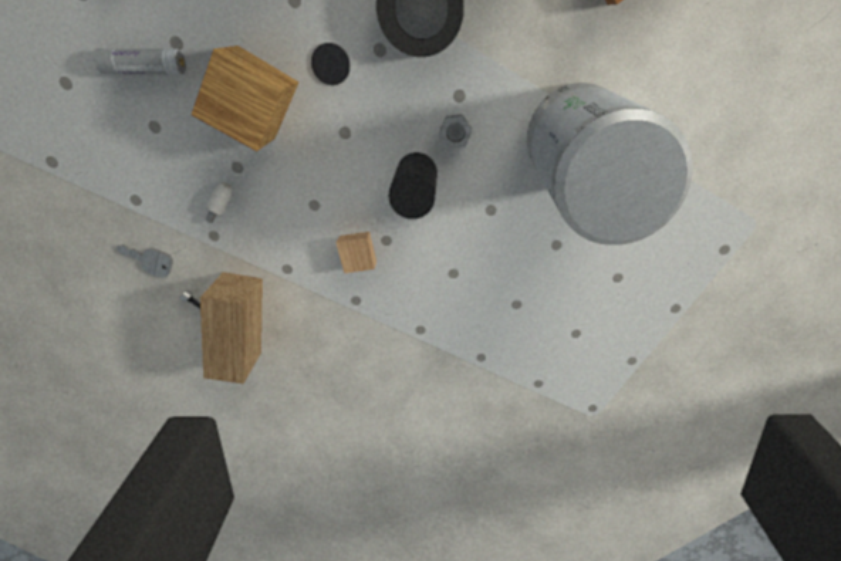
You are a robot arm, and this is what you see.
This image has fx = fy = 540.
how far do the fingers have to go forward to get to the can at pixel x=608, y=162
Roughly is fine.

Approximately 175 millimeters.

how far do the fingers have to go forward to get to the nut
Roughly is fine.

Approximately 289 millimeters.

how far do the fingers have to go forward to get to the plug at pixel x=219, y=200
Roughly is fine.

Approximately 290 millimeters.

how far do the fingers have to go forward to get to the coin
Roughly is fine.

Approximately 297 millimeters.

how far do the fingers have to go forward to get to the cube at pixel x=243, y=97
Roughly is fine.

Approximately 259 millimeters.

how far do the fingers have to go forward to get to the block at pixel x=357, y=252
Roughly is fine.

Approximately 287 millimeters.

how much distance between gripper fingers and the roll of tape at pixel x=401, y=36
Roughly is fine.

Roughly 290 millimeters.

